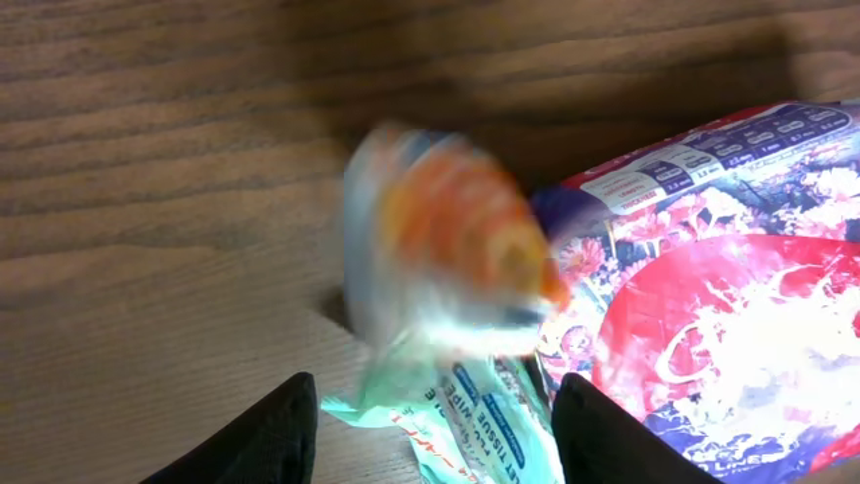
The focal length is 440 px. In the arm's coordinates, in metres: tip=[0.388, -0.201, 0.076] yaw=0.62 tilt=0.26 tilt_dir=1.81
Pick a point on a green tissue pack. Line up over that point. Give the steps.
Green tissue pack: at (470, 424)
Going straight down, the gripper lands at: (413, 304)
Offset right in the picture ≈ 0.017 m
Offset up in the picture ≈ -0.034 m
Picture right, in the arm's axes = (cos(yaw), sin(yaw)) = (cos(0.62), sin(0.62)) = (0.814, 0.581)
Picture up, in the arm's axes = (-sin(yaw), cos(yaw)) = (-0.581, 0.814)
Move = offset right · picture right + offset up · picture up = 0.017 · (0.814, 0.581) + (-0.034) · (-0.581, 0.814) = (0.034, -0.018) m
Goal = tip + move = (0.388, -0.201) + (0.034, -0.018) = (0.422, -0.219) m
Length of the move = √(0.034² + (-0.018)²) = 0.038 m
Lined up to begin with (within 0.02 m)? 0.038 ≥ 0.02, so no
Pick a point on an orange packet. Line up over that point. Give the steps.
Orange packet: at (450, 235)
Going straight down, the gripper lands at: (413, 304)
Offset right in the picture ≈ 0.012 m
Offset up in the picture ≈ 0.024 m
Picture right, in the arm's axes = (cos(yaw), sin(yaw)) = (cos(0.62), sin(0.62)) = (0.814, 0.581)
Picture up, in the arm's axes = (-sin(yaw), cos(yaw)) = (-0.581, 0.814)
Move = offset right · picture right + offset up · picture up = 0.012 · (0.814, 0.581) + 0.024 · (-0.581, 0.814) = (-0.004, 0.027) m
Goal = tip + move = (0.388, -0.201) + (-0.004, 0.027) = (0.384, -0.174) m
Length of the move = √((-0.004)² + 0.027²) = 0.027 m
Lined up to begin with (within 0.02 m)? 0.027 ≥ 0.02, so no
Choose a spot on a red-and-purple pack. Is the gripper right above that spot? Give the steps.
Red-and-purple pack: at (726, 296)
Going straight down, the gripper lands at: (413, 304)
Offset right in the picture ≈ 0.088 m
Offset up in the picture ≈ 0.012 m
Picture right, in the arm's axes = (cos(yaw), sin(yaw)) = (cos(0.62), sin(0.62)) = (0.814, 0.581)
Picture up, in the arm's axes = (-sin(yaw), cos(yaw)) = (-0.581, 0.814)
Move = offset right · picture right + offset up · picture up = 0.088 · (0.814, 0.581) + 0.012 · (-0.581, 0.814) = (0.065, 0.061) m
Goal = tip + move = (0.388, -0.201) + (0.065, 0.061) = (0.453, -0.140) m
Length of the move = √(0.065² + 0.061²) = 0.089 m
Lined up (within 0.02 m)? 0.089 ≥ 0.02, so no
